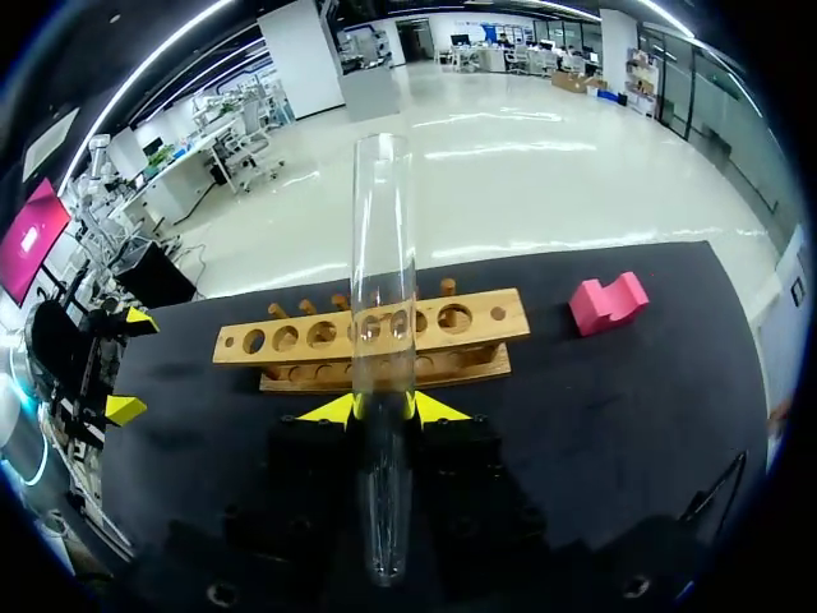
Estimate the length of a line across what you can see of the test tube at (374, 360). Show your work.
True span ≈ 2.2 cm
Edge pixels: (352, 360), (413, 361)
Span in pixels = sqrt((413 - 352)^2 + (361 - 360)^2) = 61 px
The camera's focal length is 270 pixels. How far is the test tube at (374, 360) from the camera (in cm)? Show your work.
Depth = focal length * true span / span in pixels = 270 * 2.2 / 61 = 9.7 cm
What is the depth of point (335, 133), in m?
2.939
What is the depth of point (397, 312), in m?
0.096
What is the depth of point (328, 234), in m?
1.691
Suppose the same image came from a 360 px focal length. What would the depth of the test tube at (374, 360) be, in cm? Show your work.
Depth = focal length * true span / span in pixels = 360 * 2.2 / 61 = 13.0 cm
